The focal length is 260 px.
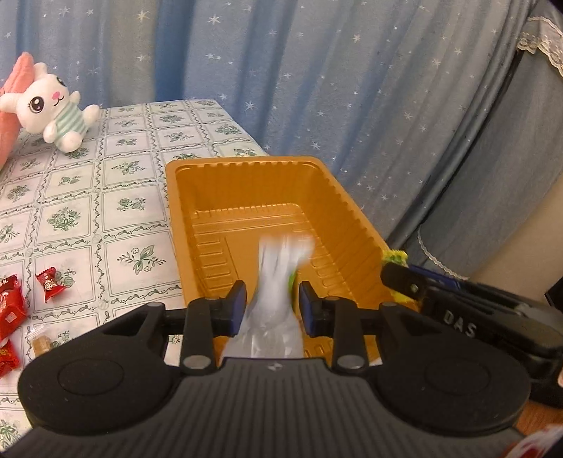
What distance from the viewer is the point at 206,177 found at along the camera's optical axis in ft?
1.009

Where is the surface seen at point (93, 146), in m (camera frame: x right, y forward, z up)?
(-0.323, 0.375, 0.136)

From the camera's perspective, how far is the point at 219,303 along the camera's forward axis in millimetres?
103

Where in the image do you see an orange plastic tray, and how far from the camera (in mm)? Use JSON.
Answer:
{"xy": [246, 162], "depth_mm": 321}

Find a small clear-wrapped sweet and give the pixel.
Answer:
[40,343]

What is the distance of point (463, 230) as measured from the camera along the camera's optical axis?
2.812 ft

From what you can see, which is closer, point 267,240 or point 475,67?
point 267,240

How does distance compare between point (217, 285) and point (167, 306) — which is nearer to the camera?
point (167, 306)

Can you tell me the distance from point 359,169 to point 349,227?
829mm

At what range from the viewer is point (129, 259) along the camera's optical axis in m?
0.254

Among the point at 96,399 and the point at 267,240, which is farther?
the point at 267,240

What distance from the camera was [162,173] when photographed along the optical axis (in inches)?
14.27

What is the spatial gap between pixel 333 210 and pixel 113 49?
612 mm

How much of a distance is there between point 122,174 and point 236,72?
448 mm

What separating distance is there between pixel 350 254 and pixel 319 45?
0.605m

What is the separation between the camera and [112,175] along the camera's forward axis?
0.333 m

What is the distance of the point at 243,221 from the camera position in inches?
13.25

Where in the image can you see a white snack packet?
[273,317]

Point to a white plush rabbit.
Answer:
(57, 108)

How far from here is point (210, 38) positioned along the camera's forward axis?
0.530 meters

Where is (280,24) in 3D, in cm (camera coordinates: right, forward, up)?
(1.5, 56.4, 53.6)

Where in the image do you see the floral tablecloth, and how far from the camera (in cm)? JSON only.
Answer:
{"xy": [133, 197], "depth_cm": 31.5}
